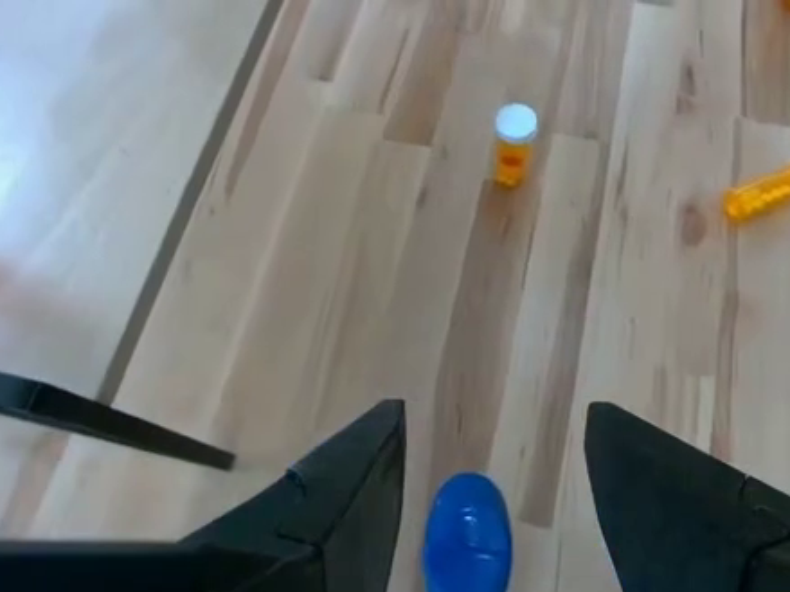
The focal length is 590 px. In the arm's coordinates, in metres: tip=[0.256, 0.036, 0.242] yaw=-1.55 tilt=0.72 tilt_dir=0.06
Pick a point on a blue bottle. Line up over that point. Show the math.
Blue bottle: at (468, 551)
Where the gripper would land: (489, 503)
Offset right in the image ≈ -0.009 m
Offset up in the image ≈ -0.021 m
Image right, in the arm's axes = (cos(yaw), sin(yaw)) = (cos(-1.55), sin(-1.55)) = (0.021, -1.000)
Image up, in the arm's axes = (-sin(yaw), cos(yaw)) = (1.000, 0.021)
Move = offset right · image right + offset up · image up = -0.009 · (0.021, -1.000) + (-0.021) · (1.000, 0.021) = (-0.021, 0.009) m
Target = tip + move = (0.256, 0.036) + (-0.021, 0.009) = (0.235, 0.045) m
Distance to move = √((-0.021)² + 0.009²) = 0.023 m
Lined up to begin with (within 0.02 m)? 0.023 ≥ 0.02, so no
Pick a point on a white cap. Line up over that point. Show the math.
White cap: at (515, 123)
Where the gripper would land: (489, 503)
Offset right in the image ≈ 0.023 m
Offset up in the image ≈ 0.234 m
Image right, in the arm's axes = (cos(yaw), sin(yaw)) = (cos(-1.55), sin(-1.55)) = (0.021, -1.000)
Image up, in the arm's axes = (-sin(yaw), cos(yaw)) = (1.000, 0.021)
Move = offset right · image right + offset up · image up = 0.023 · (0.021, -1.000) + 0.234 · (1.000, 0.021) = (0.234, -0.018) m
Target = tip + move = (0.256, 0.036) + (0.234, -0.018) = (0.490, 0.018) m
Distance to move = √(0.234² + (-0.018)²) = 0.235 m
Lined up to begin with (within 0.02 m)? 0.235 ≥ 0.02, so no
